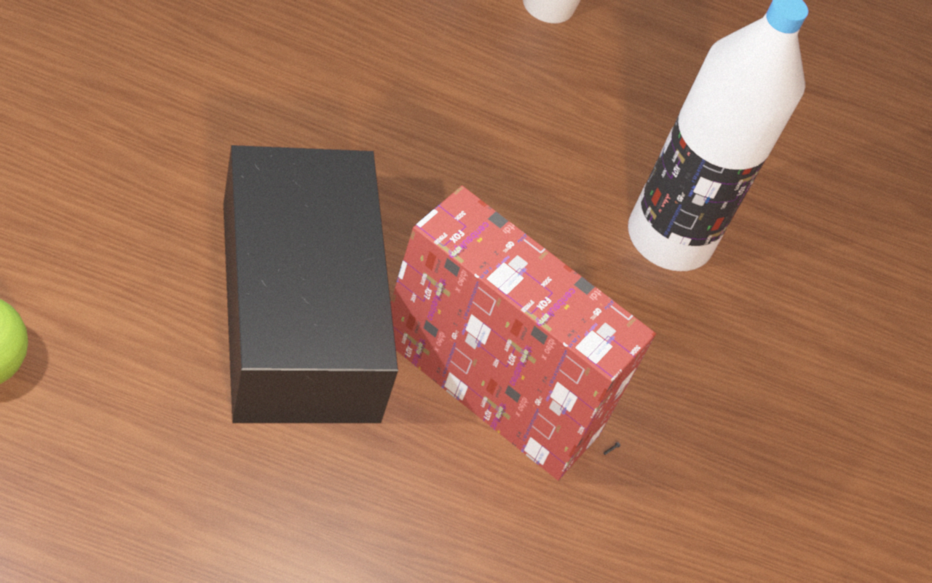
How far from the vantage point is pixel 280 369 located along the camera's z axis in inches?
48.74

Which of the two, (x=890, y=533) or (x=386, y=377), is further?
(x=890, y=533)

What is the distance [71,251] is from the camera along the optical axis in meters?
1.36

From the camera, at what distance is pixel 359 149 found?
1.50 metres

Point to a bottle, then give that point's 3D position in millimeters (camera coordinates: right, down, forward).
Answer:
[721, 140], at (221, -131, 1347)

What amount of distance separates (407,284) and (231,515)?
23.8 cm

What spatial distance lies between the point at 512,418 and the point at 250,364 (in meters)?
0.23

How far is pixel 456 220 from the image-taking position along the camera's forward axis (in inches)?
49.65

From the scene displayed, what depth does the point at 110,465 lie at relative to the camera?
125.4 cm

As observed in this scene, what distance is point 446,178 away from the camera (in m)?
1.50

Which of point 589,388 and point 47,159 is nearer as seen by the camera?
point 589,388

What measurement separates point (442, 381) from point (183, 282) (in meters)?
0.24

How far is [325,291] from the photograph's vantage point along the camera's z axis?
4.232 ft

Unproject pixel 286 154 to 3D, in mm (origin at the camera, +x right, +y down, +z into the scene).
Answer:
(-157, -120, 1364)

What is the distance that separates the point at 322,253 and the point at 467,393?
0.17m

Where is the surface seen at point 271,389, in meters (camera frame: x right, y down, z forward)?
(-0.157, 0.079, 1.261)

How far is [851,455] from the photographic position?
1.41 metres

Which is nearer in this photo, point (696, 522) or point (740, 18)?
point (696, 522)
